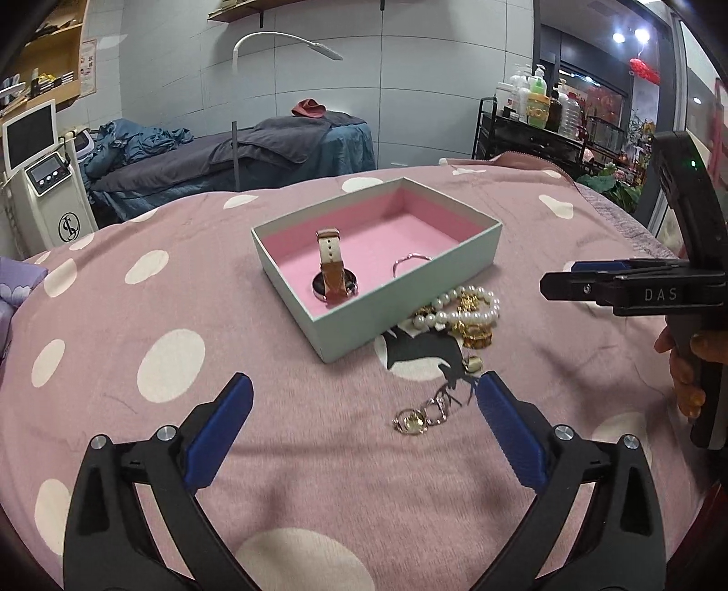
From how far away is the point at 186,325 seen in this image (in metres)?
0.211

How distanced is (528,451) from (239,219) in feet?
1.324

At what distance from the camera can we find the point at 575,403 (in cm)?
14.2

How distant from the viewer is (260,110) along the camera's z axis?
1.303 m

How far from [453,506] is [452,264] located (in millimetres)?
176

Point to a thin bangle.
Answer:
[409,262]

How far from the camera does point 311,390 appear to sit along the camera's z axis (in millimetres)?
173

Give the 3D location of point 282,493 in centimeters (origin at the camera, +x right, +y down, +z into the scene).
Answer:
(-4.3, 10.6, 11.6)

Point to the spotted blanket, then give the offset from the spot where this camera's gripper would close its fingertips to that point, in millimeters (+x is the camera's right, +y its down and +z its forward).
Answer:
(136,318), offset (-230, -10, 84)

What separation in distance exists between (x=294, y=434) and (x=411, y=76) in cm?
146.2

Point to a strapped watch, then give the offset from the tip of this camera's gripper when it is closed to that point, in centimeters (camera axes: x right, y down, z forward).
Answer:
(331, 268), offset (-2.4, -5.4, 8.1)

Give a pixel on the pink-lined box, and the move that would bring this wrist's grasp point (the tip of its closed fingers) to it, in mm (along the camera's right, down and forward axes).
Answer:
(412,291), offset (36, -37, 76)

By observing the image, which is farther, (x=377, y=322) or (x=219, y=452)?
(x=377, y=322)

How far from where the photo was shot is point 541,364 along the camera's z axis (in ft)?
0.571

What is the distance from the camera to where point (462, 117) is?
3.604 feet

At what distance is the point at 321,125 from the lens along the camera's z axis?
2.595 ft

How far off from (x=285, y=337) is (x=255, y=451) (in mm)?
93

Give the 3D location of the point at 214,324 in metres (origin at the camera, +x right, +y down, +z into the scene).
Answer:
(-0.128, 0.026, 0.215)

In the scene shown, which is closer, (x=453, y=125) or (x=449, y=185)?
(x=449, y=185)

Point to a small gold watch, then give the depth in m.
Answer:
[420, 416], 0.159 m

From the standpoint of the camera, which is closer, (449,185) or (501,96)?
(449,185)

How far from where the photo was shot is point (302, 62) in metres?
1.080
